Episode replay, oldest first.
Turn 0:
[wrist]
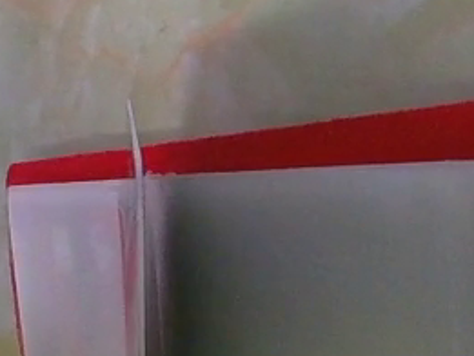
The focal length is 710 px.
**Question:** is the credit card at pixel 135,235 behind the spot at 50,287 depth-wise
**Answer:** Nope.

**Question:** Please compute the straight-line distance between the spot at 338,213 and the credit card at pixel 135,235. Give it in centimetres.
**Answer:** 4.7 cm.

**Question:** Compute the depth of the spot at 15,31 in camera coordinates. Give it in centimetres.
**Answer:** 19.8 cm.

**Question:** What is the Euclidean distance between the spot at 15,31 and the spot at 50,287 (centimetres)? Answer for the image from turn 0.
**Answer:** 8.1 cm.

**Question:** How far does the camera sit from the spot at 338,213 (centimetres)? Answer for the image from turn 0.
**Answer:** 9.6 cm.

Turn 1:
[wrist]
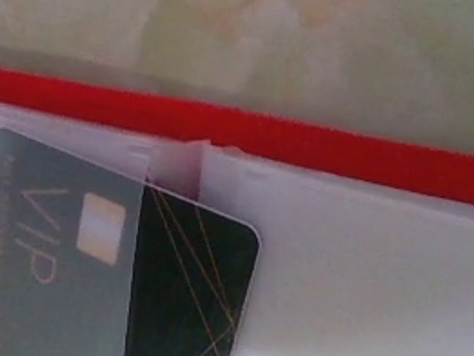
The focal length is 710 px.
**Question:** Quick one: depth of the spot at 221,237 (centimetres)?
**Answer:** 11.6 cm.

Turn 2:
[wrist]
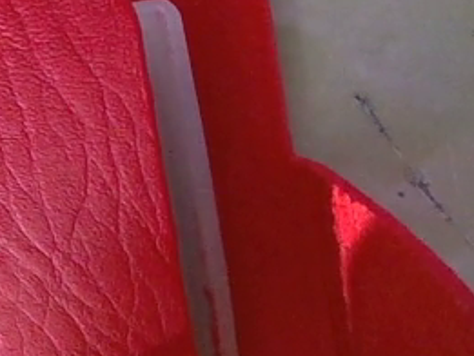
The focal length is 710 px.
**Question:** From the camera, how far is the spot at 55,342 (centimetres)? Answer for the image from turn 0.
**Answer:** 16.0 cm.

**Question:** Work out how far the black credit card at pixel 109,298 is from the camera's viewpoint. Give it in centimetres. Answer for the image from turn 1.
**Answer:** 12.7 cm.

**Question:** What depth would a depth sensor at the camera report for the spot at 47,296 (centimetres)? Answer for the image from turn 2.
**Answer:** 8.9 cm.

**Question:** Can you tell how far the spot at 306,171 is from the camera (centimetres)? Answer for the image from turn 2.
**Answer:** 9.1 cm.

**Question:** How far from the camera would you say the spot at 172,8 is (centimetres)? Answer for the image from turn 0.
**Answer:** 13.7 cm.

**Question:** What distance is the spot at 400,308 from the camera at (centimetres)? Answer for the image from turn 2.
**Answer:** 8.0 cm.

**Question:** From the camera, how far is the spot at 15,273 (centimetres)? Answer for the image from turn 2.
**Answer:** 8.9 cm.

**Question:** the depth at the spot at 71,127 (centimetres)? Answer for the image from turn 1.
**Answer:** 12.5 cm.

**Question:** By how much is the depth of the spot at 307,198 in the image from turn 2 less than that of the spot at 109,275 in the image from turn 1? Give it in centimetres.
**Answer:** 3.5 cm.

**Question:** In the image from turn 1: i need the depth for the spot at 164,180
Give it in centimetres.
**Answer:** 11.9 cm.

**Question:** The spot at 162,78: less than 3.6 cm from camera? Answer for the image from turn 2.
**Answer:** Nope.

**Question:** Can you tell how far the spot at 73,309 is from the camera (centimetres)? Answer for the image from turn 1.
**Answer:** 13.2 cm.

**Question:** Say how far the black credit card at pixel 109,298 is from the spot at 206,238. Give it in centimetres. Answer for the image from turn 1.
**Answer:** 2.4 cm.

